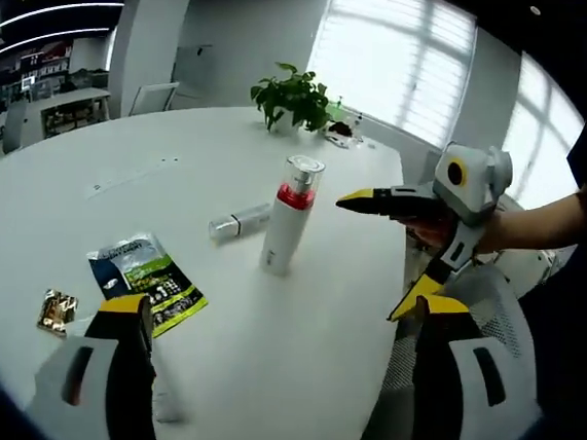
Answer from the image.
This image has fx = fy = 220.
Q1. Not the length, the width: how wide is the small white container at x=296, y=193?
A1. 4 cm.

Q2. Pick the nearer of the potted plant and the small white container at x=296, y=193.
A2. The small white container.

